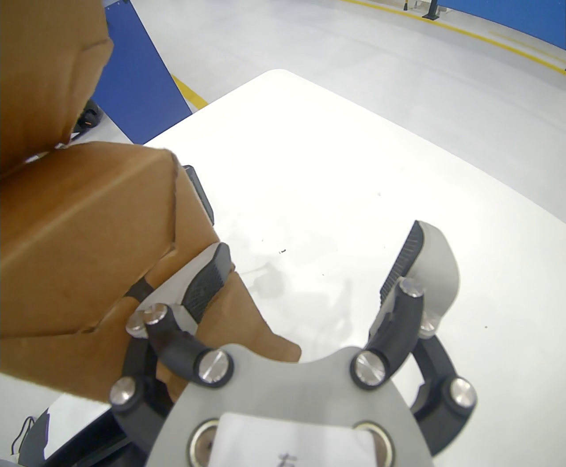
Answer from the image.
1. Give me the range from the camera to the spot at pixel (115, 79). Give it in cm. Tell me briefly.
Estimated at 100.7cm.
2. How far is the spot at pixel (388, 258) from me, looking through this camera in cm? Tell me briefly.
34.3cm from the camera.
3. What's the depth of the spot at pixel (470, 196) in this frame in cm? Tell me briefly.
38.3cm.
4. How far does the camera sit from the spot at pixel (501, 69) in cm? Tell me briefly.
The spot at pixel (501, 69) sits about 162.1cm away.
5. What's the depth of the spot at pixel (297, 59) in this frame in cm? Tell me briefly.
About 202.4cm from the camera.
